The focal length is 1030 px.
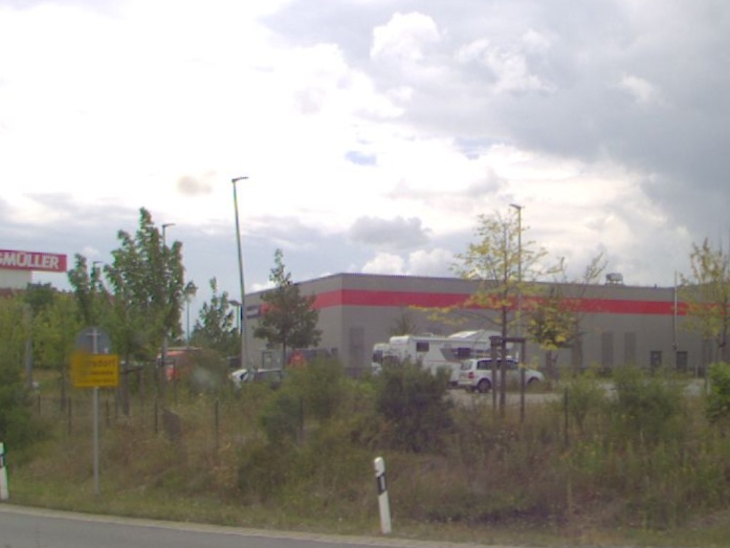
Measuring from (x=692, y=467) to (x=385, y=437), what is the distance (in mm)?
6270

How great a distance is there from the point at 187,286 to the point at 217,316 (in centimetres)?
2276

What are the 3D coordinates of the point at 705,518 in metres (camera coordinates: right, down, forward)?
(5.02, 3.44, 14.59)

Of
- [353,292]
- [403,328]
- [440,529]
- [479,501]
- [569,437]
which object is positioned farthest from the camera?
[353,292]

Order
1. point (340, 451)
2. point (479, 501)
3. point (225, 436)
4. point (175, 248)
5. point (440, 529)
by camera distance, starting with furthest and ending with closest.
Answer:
point (175, 248), point (225, 436), point (340, 451), point (479, 501), point (440, 529)

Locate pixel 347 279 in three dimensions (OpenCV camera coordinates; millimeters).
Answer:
(-1145, 426, 70519)

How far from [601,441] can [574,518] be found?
286 cm

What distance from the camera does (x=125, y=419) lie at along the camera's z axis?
2632 centimetres

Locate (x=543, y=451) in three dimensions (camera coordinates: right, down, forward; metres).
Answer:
(3.28, 3.11, 18.47)

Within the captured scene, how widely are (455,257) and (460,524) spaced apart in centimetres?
619

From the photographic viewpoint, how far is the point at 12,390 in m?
32.1

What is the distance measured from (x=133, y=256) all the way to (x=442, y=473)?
18.1m

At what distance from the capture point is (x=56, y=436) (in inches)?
1212

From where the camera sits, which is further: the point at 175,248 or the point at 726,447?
the point at 175,248

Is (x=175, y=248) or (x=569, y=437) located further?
(x=175, y=248)

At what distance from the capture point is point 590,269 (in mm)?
27297

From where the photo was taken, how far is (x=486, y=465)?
58.4ft

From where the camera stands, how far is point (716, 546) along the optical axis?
39.7ft

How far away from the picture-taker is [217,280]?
5820 cm

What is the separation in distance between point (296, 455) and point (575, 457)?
573 cm

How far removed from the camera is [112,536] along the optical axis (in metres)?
13.0

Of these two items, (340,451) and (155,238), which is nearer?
(340,451)

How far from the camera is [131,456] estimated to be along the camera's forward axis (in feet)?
82.3
